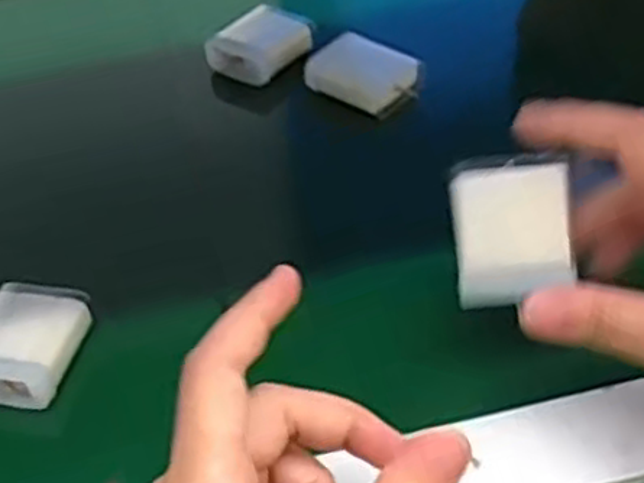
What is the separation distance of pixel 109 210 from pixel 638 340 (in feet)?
6.187

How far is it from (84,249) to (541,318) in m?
1.894

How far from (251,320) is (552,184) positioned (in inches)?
5.18

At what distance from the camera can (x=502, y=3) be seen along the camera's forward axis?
1251 mm

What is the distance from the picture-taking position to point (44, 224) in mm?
2079

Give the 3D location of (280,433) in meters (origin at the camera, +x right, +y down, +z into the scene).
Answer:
(-0.013, 0.057, 0.282)

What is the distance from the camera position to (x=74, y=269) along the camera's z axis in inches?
83.24

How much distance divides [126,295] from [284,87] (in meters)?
1.663

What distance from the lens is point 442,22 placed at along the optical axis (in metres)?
1.319

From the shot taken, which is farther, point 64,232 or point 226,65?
point 64,232

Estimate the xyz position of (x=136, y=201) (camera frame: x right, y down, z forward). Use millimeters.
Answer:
(-410, -88, 2097)

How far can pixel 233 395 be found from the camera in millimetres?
261

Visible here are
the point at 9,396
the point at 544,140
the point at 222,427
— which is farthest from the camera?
the point at 9,396

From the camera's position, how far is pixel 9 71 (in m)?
1.928

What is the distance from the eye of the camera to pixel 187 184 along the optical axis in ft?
6.858

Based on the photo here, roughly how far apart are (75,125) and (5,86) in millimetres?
163

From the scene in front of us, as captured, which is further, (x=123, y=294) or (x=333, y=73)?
(x=123, y=294)

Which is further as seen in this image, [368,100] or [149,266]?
[149,266]

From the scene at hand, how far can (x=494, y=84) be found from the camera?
51.51 inches

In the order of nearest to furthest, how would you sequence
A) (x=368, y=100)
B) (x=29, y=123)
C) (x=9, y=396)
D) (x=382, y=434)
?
(x=382, y=434)
(x=9, y=396)
(x=368, y=100)
(x=29, y=123)

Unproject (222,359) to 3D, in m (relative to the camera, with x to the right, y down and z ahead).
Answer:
(-0.028, 0.033, 0.263)

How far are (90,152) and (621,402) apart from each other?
1.810 metres

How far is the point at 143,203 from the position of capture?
82.85 inches
